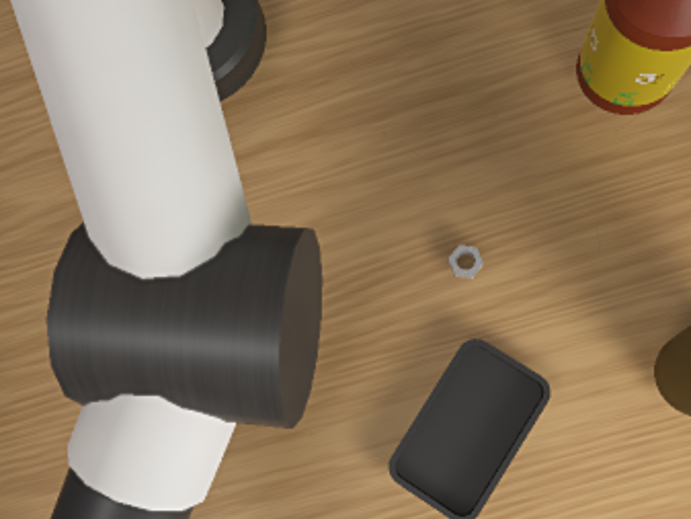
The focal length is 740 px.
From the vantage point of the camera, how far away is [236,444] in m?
0.478

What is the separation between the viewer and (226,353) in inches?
10.05

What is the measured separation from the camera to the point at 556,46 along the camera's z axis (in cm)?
50.1

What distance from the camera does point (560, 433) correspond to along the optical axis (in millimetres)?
453

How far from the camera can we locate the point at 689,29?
15.02 inches

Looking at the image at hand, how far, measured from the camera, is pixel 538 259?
1.560 ft

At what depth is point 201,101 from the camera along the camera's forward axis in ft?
0.860

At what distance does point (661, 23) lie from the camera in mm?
381

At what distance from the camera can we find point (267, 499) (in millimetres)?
468

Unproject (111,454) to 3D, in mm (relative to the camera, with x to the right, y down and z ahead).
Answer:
(-89, 74, 275)
